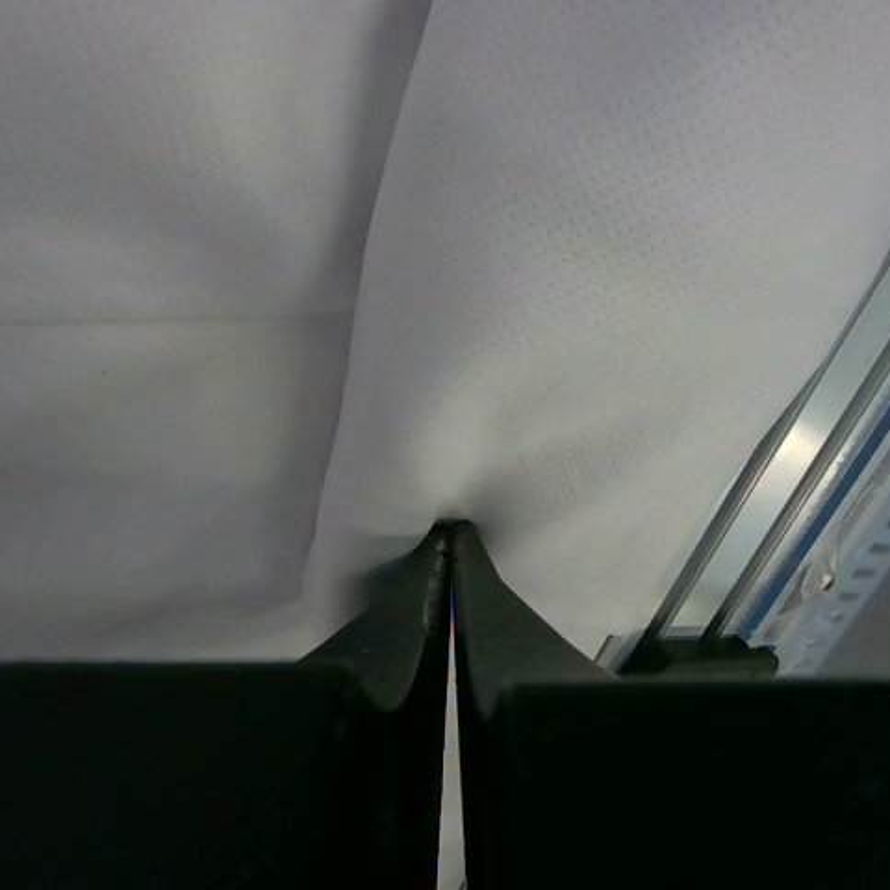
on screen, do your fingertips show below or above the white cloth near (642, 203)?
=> The fingertips appear below the white cloth near (642, 203) in the picture.
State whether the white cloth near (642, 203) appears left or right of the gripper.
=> The white cloth near (642, 203)? right.
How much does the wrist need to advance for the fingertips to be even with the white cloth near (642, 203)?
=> 1.0 cm forward.
